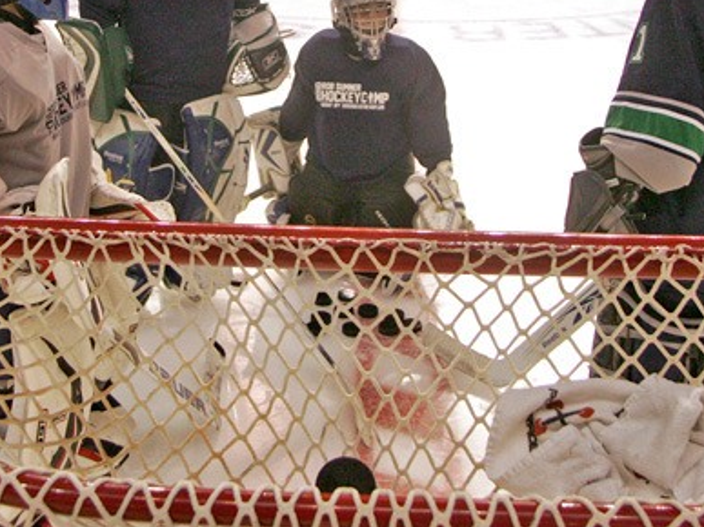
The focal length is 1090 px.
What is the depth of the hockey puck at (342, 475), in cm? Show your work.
Edges: (315, 479), (376, 481)
Real size ≈ 7.0 cm
Apparent size = √((376 − 315)² + (481 − 479)²) = 61 px
Depth = focal length × real size / apparent size = 1090 × 7.0 / 61 = 125.1 cm
